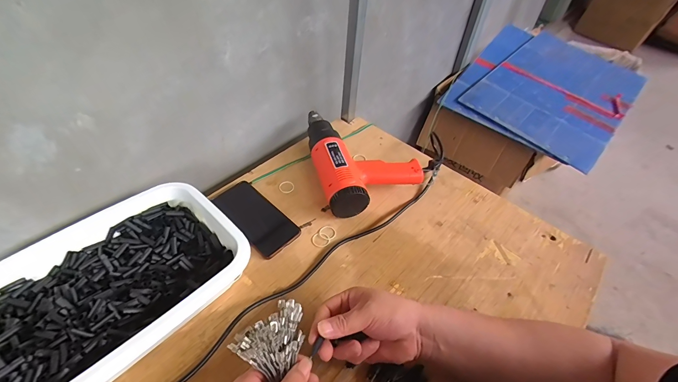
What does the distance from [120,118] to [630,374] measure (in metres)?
0.709

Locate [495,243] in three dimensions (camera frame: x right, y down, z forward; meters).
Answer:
(0.276, 0.092, 0.545)

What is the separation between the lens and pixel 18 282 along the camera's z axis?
15.58 inches

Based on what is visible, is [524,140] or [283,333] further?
[524,140]

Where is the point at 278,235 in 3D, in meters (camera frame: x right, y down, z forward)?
(-0.131, 0.098, 0.674)

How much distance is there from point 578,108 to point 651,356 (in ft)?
4.317

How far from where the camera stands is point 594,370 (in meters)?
0.328

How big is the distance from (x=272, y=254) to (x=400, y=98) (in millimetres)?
920

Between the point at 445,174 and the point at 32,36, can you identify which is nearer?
the point at 32,36

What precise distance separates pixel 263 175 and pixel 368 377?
15.77 inches

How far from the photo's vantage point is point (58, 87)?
0.392 meters

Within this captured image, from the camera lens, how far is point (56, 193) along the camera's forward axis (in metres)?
0.450

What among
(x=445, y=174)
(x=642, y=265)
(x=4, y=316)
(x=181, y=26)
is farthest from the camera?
(x=642, y=265)

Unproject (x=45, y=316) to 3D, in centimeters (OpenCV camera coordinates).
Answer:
(-34.4, 14.7, 36.4)

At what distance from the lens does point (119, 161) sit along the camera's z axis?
49.5 centimetres

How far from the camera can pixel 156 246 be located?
1.500 feet

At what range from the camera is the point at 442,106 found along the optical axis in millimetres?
1265

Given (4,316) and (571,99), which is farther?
(571,99)

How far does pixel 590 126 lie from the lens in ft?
4.061

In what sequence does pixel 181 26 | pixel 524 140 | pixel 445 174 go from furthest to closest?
pixel 524 140 → pixel 445 174 → pixel 181 26

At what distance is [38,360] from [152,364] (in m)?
0.112

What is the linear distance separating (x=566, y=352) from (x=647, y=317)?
1.404 meters

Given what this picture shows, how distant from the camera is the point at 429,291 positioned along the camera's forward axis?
1.578 ft
